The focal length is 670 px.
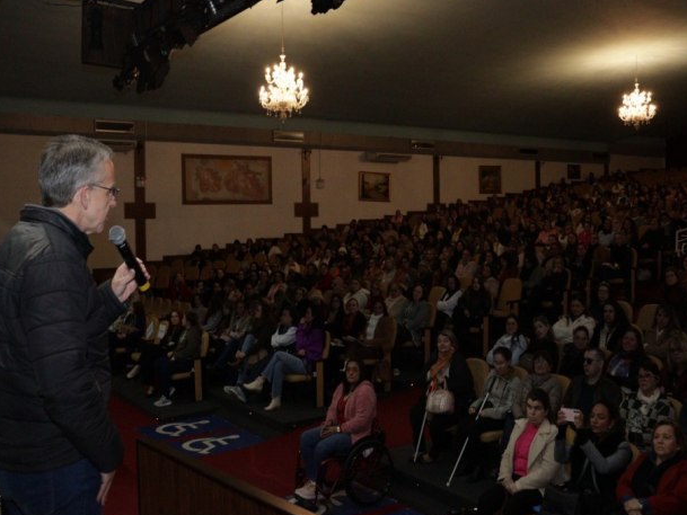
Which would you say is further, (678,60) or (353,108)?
(353,108)

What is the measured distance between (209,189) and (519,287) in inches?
339

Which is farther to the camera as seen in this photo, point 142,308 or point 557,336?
point 142,308

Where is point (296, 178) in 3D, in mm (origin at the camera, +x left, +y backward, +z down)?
(1158, -16396, -1929)

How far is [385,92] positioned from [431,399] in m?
8.82

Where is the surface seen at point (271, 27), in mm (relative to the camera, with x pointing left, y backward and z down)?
(892, -8301, -2842)

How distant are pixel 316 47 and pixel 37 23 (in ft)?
11.7

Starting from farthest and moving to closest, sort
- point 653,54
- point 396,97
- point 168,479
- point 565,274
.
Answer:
point 396,97 → point 653,54 → point 565,274 → point 168,479

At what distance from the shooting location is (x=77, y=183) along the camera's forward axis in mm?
1469

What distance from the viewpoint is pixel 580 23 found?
863cm

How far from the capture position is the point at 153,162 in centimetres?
1442

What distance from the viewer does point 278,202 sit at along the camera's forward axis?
53.2 ft

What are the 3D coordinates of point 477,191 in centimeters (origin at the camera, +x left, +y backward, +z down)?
(-390, -1954, -193)

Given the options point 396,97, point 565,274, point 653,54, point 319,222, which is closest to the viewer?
point 565,274

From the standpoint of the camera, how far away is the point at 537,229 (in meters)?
12.4

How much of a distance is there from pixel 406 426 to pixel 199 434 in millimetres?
2014

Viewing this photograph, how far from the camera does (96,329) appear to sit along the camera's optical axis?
148 cm

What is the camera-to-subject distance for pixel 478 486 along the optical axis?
4.73m

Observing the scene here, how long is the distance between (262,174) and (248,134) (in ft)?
3.93

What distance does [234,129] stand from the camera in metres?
14.7

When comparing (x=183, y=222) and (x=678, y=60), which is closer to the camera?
(x=678, y=60)

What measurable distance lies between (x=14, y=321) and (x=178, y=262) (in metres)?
12.8

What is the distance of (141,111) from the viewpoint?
44.4 feet
